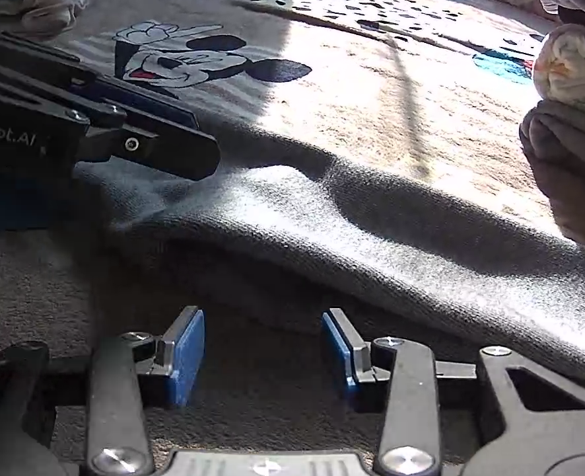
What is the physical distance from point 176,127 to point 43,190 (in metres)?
0.128

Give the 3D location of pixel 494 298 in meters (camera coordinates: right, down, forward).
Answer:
(0.092, 0.028, 0.210)

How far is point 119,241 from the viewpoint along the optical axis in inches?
8.41

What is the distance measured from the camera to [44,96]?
0.425 feet

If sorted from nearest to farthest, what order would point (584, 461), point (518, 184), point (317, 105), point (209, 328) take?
point (584, 461)
point (209, 328)
point (518, 184)
point (317, 105)

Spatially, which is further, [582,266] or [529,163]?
[529,163]

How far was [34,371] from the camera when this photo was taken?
0.249ft

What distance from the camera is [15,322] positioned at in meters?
0.185

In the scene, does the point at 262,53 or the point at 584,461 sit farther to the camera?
the point at 262,53

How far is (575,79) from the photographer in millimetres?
317

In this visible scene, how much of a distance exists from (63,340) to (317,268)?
0.354 feet

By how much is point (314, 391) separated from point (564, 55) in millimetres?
305

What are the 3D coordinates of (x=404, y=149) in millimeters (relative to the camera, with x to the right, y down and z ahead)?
(80, -62, 339)

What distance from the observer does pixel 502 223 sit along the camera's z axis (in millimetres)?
233

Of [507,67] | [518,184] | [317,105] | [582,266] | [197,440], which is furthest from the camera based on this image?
[507,67]

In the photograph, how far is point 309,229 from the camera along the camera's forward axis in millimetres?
219

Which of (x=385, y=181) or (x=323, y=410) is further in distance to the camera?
(x=385, y=181)

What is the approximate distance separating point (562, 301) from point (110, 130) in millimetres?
212

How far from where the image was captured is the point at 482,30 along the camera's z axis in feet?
2.266

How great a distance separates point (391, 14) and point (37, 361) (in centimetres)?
73.4

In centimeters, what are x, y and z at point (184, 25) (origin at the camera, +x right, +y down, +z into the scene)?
(-12.7, -25.2, 53.8)

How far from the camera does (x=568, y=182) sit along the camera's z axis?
12.85 inches

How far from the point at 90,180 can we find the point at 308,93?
0.709 feet
